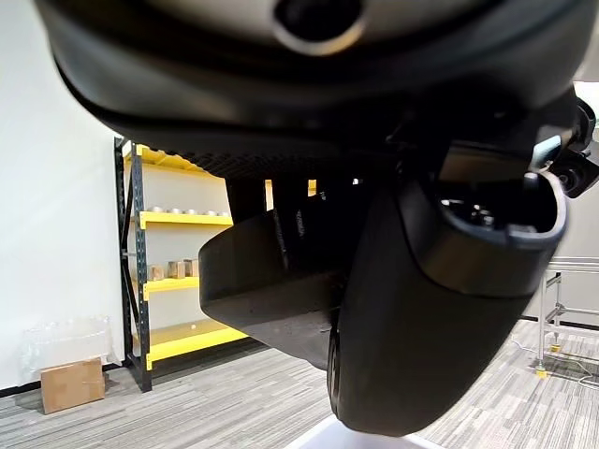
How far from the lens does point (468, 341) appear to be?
67 millimetres

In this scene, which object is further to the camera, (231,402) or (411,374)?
(231,402)

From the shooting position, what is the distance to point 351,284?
8.1 cm

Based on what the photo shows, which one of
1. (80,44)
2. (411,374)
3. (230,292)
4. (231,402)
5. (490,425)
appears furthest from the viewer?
(231,402)

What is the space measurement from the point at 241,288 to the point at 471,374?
3.10 inches

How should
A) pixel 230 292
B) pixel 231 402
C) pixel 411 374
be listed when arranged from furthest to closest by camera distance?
1. pixel 231 402
2. pixel 230 292
3. pixel 411 374

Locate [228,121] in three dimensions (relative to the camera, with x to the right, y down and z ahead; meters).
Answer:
(-0.017, -0.024, 0.060)

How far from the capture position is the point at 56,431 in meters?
1.443

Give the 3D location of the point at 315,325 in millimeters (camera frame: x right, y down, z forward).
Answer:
(2, 35, 113)

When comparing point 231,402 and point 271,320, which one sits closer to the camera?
point 271,320

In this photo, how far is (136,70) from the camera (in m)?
0.052

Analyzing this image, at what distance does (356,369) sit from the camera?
3.32 inches

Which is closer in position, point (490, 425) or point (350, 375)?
point (350, 375)

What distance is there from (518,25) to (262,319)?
11.3 centimetres

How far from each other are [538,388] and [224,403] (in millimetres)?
1713

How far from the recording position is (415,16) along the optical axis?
0.045m

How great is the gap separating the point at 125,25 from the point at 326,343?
118mm

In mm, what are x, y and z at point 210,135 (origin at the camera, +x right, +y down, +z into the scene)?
(-22, -22, 62)

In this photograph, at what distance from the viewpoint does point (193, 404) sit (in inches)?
65.50

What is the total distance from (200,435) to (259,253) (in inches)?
65.82

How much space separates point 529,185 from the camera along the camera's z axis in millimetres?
61

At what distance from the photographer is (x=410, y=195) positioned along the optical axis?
0.061 meters
